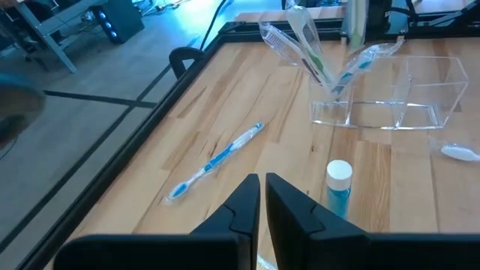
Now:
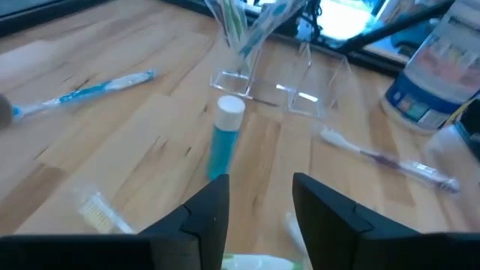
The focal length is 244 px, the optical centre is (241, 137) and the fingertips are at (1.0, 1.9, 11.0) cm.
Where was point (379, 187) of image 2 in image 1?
out of view
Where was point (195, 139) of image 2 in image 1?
[310, 181]
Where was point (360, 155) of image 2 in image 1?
out of view
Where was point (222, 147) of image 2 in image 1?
[338, 207]
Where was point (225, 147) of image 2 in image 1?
[341, 206]
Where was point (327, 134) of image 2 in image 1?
[450, 151]
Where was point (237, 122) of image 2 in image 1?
[347, 183]
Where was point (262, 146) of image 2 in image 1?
[375, 176]
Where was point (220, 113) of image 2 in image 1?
[331, 179]
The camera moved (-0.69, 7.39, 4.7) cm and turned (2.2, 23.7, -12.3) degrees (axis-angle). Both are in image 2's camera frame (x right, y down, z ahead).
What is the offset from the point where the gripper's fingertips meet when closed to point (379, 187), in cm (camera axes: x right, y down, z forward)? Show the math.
Match in image 1: out of view, so can't triangulate
Depth ~ 29.4 cm
Right of the camera ~ 16.9 cm
Down from the camera ~ 6.1 cm
From the fingertips = (right, down, depth) - fingertips = (16.9, 6.1, 29.4) - (1.0, 1.9, 11.0) = (15.9, 4.2, 18.4) cm
If I closed now, would that point be between the fingertips? no
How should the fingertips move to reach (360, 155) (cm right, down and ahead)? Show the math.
Match in image 1: out of view, so can't triangulate
Depth ~ 32.6 cm
Right of the camera = (x - centre x) * depth / focal length = (360 - 241) * 32.6 / 244 = 15.9 cm
Down from the camera = (y - centre y) * depth / focal length = (155 - 137) * 32.6 / 244 = 2.4 cm
From the fingertips = (right, down, depth) - fingertips = (15.9, 2.4, 32.6) - (1.0, 1.9, 11.0) = (14.9, 0.5, 21.6) cm
If I closed now, would that point be between the fingertips? no
